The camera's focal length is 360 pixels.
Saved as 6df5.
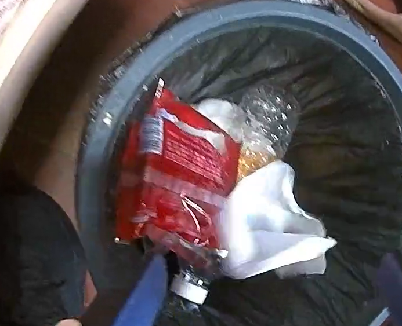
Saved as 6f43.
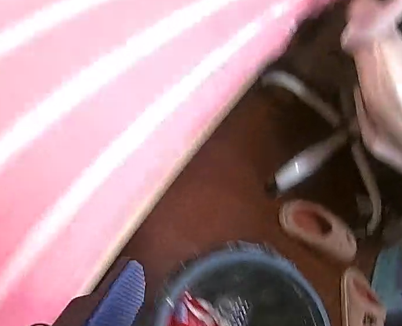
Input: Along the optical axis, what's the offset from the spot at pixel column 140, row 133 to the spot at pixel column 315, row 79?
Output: ~898 millimetres
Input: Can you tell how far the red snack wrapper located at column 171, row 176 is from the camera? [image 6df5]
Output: ~248 millimetres
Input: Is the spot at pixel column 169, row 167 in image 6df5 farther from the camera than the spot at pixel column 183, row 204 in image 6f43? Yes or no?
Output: No
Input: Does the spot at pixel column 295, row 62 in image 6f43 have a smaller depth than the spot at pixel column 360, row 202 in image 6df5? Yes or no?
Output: No
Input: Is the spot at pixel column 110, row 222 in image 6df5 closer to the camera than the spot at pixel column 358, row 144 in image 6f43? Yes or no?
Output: Yes
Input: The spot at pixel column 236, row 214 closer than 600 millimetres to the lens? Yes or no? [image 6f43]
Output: No
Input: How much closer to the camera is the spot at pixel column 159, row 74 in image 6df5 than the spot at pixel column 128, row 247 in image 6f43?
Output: 506 millimetres
